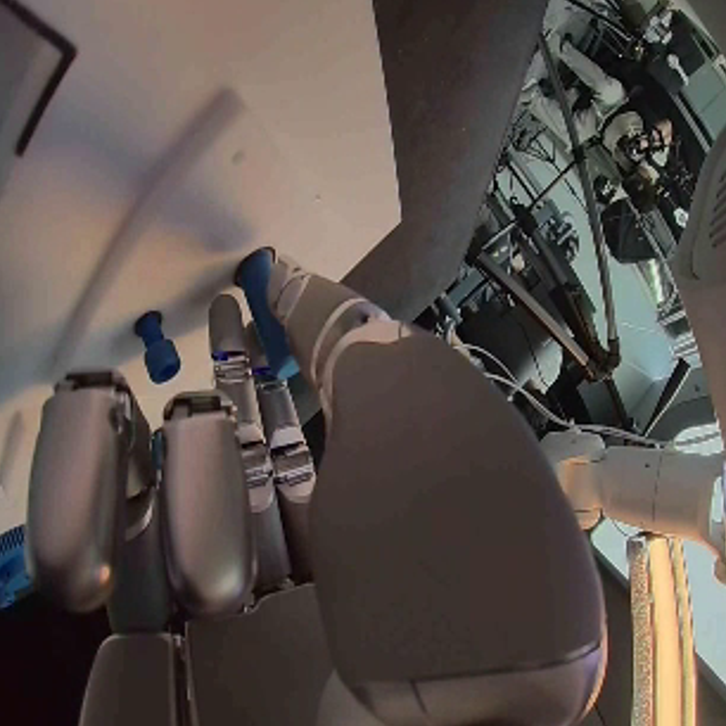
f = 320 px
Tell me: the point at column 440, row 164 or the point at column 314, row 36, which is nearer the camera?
the point at column 314, row 36
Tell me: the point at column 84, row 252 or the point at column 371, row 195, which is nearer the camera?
the point at column 84, row 252
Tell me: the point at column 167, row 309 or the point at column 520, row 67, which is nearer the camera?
the point at column 167, row 309
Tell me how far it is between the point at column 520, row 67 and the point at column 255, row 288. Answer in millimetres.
205 millimeters
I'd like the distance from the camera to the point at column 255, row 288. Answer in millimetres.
125 millimeters
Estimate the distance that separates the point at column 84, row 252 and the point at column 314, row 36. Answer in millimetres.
86 millimeters
